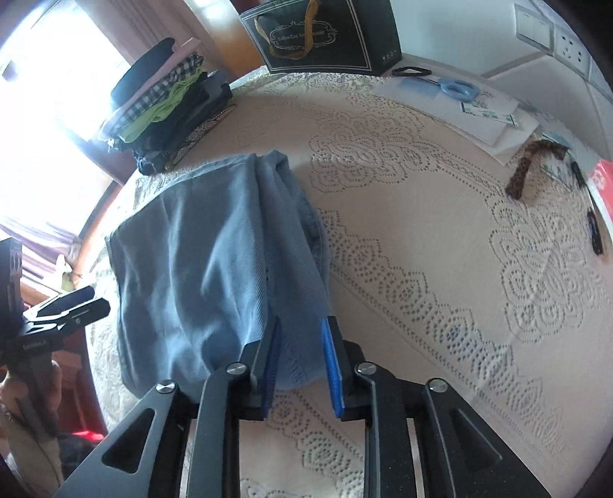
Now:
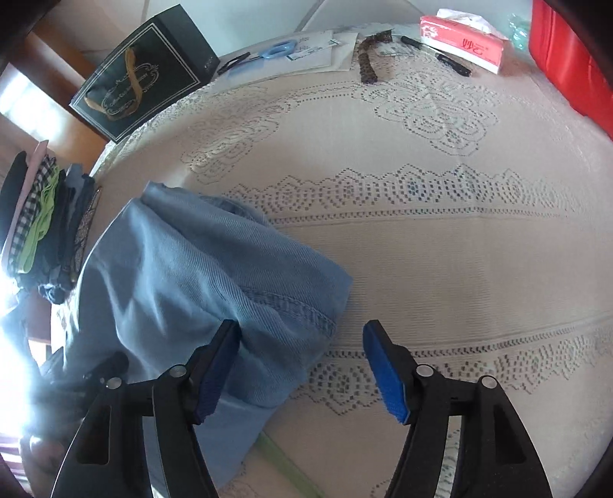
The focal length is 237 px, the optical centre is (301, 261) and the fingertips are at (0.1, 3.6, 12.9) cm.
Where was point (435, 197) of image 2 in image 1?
[460, 355]
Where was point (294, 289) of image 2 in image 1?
[300, 342]
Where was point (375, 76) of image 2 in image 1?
[520, 194]
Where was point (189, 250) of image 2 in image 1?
[257, 259]
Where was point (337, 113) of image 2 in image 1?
[462, 210]
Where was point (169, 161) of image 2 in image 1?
[299, 135]
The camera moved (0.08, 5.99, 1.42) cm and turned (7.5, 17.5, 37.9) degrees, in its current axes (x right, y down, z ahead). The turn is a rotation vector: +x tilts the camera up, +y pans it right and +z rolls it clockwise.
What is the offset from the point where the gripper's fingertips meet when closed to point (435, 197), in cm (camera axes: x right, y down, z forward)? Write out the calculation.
Same point in image 1: (460, 355)
Lens distortion: large, but it has little effect on this depth
Corrected for the turn = (460, 355) rotated by (-7.5, -17.5, -37.9) degrees = (406, 289)
Disparity in y = 289 - 197 = 92 px
Pixels from centre = 289 - 261 = 28 px
Depth = (focal length * move down - pixels from centre * move ahead) / disparity = (237 * 5.99 - 28 * 1.42) / 92 = (1419.63 - 39.76) / 92 = 1379.87 / 92 = 15.0 cm
Right of the camera ≈ 9.8 cm
Down from the camera ≈ -4.7 cm
Offset = (right, down, depth) - fingertips = (9.8, -4.7, 15.0) - (0.1, 3.6, 12.9) = (9.7, -8.3, 2.1) cm
Between the fingers? no
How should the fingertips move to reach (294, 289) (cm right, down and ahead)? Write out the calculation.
Same point in image 1: (300, 342)
Lens distortion: small
Corrected for the turn = (300, 342) rotated by (-7.5, -17.5, -37.9) degrees = (294, 384)
Disparity in y = 384 - 289 = 95 px
Pixels from centre = 384 - 261 = 123 px
Depth = (focal length * move down - pixels from centre * move ahead) / disparity = (237 * 5.99 - 123 * 1.42) / 95 = (1419.63 - 174.66) / 95 = 1244.97 / 95 = 13.1 cm
Right of the camera = (x - centre x) * depth / focal length = (294 - 301) * 13.1 / 237 = -0.4 cm
Down from the camera = (y - centre y) * depth / focal length = (289 - 261) * 13.1 / 237 = 1.5 cm
Offset = (right, down, depth) - fingertips = (-0.4, 1.5, 13.1) - (0.1, 3.6, 12.9) = (-0.5, -2.1, 0.2) cm
Between the fingers? no
